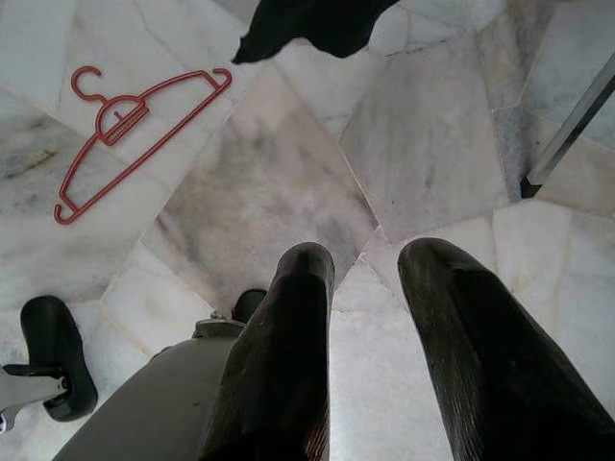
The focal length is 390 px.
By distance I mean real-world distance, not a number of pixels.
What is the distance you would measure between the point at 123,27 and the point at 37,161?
0.873ft

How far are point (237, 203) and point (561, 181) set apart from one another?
57.8 cm

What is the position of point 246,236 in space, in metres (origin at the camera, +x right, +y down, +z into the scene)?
(-0.103, 0.014, 0.645)

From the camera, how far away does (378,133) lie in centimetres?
67.5

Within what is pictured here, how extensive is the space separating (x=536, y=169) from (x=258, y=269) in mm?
500

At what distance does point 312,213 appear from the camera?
657 mm

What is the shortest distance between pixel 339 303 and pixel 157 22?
57.0 cm

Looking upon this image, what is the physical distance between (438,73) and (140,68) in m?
0.517

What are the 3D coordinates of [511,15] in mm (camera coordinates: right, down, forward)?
(373, -392, 709)

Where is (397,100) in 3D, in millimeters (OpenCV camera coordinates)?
(156, -225, 681)

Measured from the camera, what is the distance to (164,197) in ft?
2.096

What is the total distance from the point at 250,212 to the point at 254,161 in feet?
0.284

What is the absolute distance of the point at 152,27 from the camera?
656 mm

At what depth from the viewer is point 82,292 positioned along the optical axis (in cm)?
61.9

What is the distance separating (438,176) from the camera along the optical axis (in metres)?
0.680

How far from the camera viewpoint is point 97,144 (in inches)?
25.03

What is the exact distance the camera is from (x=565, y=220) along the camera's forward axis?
69.3 cm

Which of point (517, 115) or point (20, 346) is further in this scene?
point (517, 115)

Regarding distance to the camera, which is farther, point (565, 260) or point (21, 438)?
point (565, 260)

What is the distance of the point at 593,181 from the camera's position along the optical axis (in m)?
0.703

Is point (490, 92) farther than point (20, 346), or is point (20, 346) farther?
point (490, 92)
